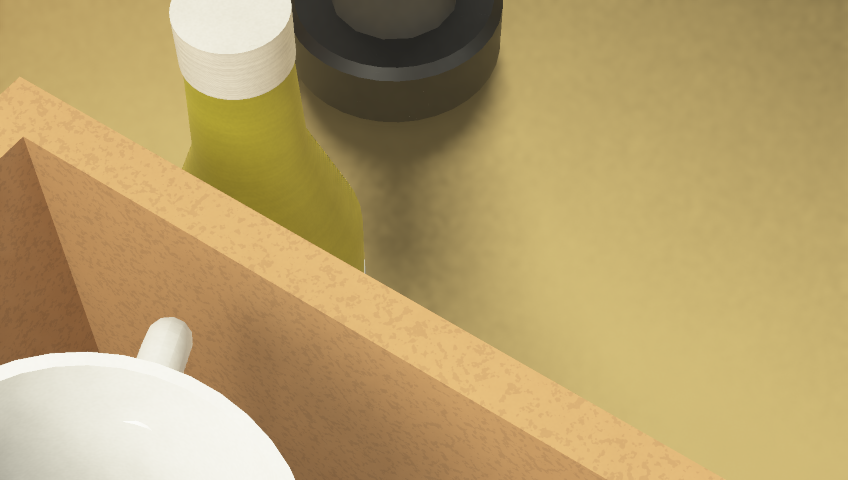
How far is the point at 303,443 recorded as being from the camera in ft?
1.266

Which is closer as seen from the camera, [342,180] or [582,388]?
[342,180]

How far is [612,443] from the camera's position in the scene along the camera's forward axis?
30.2cm

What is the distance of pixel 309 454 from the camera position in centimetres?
38.9

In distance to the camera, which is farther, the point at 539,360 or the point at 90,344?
the point at 539,360

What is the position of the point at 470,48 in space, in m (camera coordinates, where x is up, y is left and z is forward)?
(0.081, -0.020, 0.613)

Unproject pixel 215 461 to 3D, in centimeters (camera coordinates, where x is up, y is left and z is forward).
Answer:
(-4.3, 4.0, 28.0)

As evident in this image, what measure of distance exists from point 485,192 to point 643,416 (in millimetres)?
120

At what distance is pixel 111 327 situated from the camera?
0.409 meters

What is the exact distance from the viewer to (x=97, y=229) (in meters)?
0.362

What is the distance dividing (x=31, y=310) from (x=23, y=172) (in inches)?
1.94

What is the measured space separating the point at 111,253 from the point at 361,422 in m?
0.078

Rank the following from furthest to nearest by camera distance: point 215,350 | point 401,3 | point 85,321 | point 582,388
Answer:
point 401,3
point 582,388
point 85,321
point 215,350

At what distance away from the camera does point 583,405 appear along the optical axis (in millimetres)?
307

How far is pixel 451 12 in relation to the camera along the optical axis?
622 mm

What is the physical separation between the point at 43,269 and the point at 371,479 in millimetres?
103

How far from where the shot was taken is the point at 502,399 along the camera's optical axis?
0.308 meters

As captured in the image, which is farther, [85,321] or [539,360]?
[539,360]

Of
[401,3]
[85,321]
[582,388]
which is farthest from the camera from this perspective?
[401,3]

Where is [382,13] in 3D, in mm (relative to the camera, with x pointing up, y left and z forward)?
(94, 17, 601)

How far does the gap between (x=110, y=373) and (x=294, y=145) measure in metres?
0.130

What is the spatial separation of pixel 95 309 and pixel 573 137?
0.280 meters

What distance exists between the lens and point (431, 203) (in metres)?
0.608
